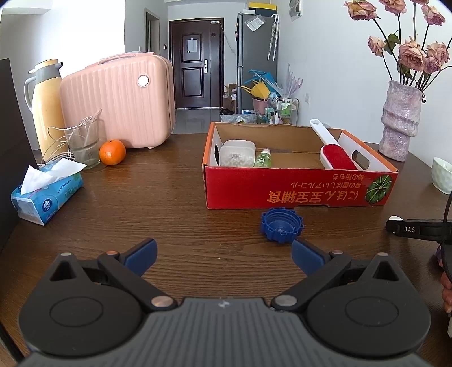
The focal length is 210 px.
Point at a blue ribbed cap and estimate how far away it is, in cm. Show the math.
Pixel: (281, 229)
Edge pixels: (260, 223), (303, 228)
Size in the image = sqrt((303 - 260)^2 + (228 - 223)^2) = 43 px
Physical size: about 5.3 cm
Depth = focal length * physical size / size in the image = 210 * 5.3 / 43 = 25.9 cm
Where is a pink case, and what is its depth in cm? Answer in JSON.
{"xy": [119, 102], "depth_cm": 42.6}
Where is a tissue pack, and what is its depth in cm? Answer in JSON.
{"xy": [45, 198], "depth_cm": 25.9}
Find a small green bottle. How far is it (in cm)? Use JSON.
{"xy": [263, 159], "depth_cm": 38.3}
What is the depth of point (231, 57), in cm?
396.4
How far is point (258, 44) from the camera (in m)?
2.435
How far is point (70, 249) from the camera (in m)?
0.227
